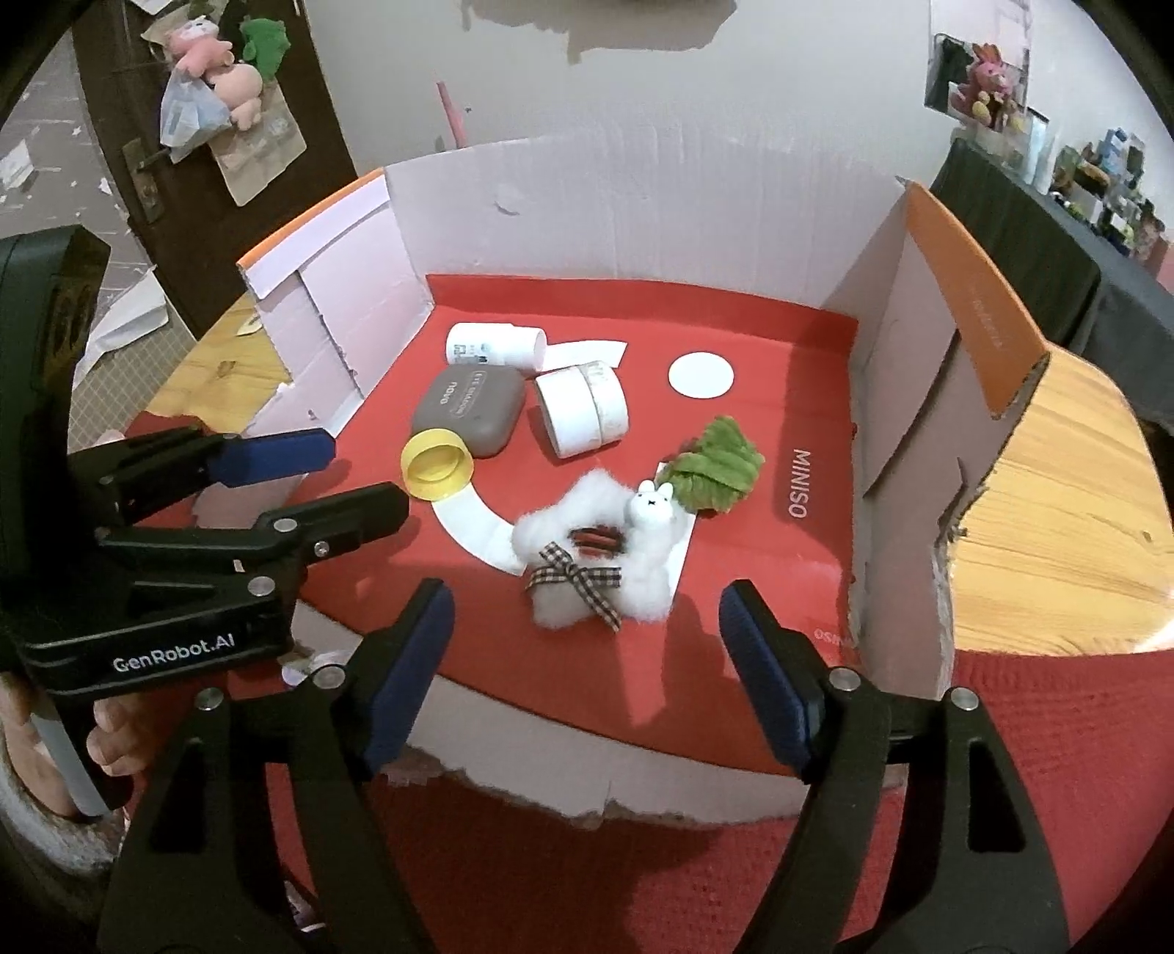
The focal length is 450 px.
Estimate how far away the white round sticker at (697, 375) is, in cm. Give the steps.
Actual size ≈ 3.3 cm
Edge pixels: (668, 375), (734, 375)
Size in the image = 734 − 668 = 66 px
Distance from the camera = focal length × actual size / size in the image = 450 × 3.3 / 66 = 22.5 cm
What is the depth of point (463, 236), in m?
0.234
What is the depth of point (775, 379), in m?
0.207
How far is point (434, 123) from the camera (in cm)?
104.1
